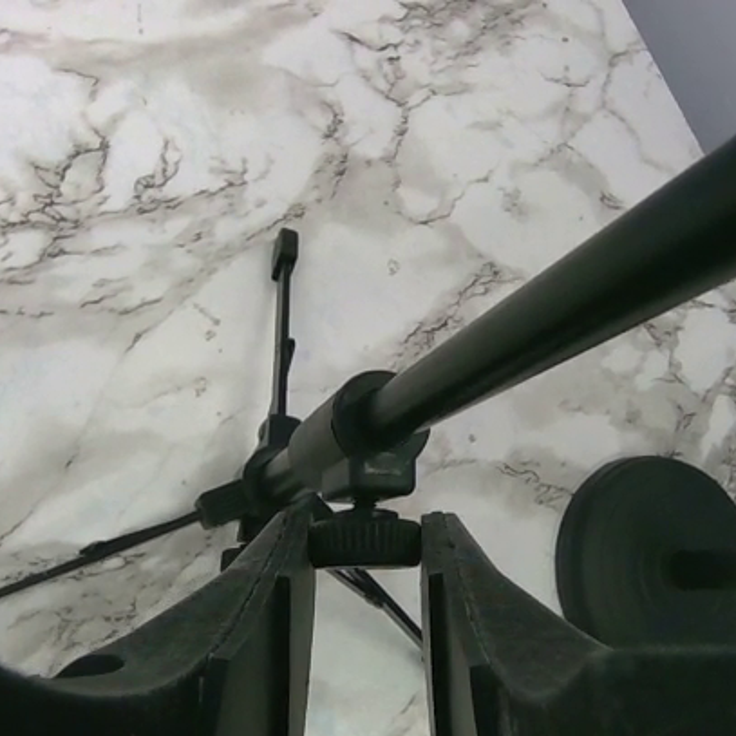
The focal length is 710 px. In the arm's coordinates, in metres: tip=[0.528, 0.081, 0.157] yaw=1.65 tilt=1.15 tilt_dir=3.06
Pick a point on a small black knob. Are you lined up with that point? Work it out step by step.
Small black knob: pixel (368, 536)
Going straight down, the gripper lands at: (370, 531)
Gap right in the image ≈ -0.003 m
Gap up in the image ≈ -0.003 m
Image right, in the arm's axes = (cos(yaw), sin(yaw)) = (cos(1.65), sin(1.65)) = (-0.079, 0.997)
Image up, in the arm's axes = (-sin(yaw), cos(yaw)) = (-0.997, -0.079)
Move = gap right × image right + gap up × image up = -0.003 × (-0.079, 0.997) + (-0.003) × (-0.997, -0.079) = (0.003, -0.003) m
New position = tip + move = (0.528, 0.081) + (0.003, -0.003) = (0.531, 0.078) m
Distance to move = √(0.003² + (-0.003)²) = 0.004 m
Lined up (within 0.02 m)? 0.004 < 0.02, so yes
